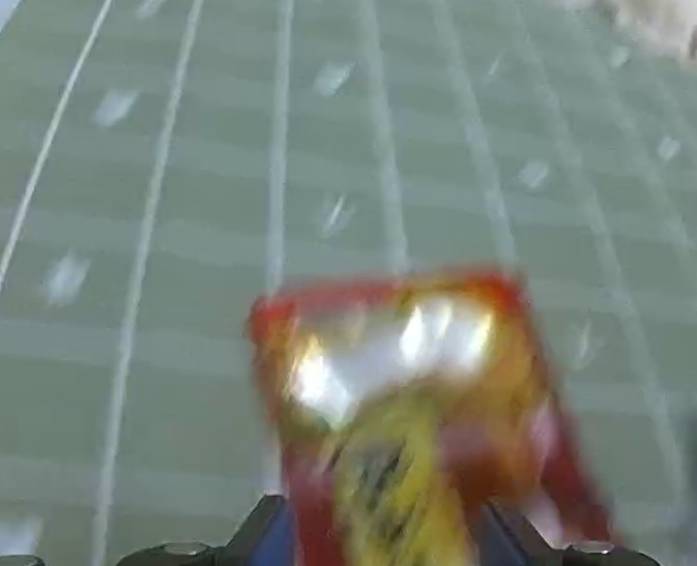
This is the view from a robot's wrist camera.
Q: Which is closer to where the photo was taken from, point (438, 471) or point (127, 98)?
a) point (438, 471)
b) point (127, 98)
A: a
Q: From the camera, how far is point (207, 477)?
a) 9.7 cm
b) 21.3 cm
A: b
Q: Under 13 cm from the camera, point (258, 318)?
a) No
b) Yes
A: a
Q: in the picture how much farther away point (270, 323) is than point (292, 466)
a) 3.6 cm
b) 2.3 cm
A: a
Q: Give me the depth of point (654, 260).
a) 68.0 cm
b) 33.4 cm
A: b
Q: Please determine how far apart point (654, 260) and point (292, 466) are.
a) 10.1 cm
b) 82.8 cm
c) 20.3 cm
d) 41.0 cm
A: c
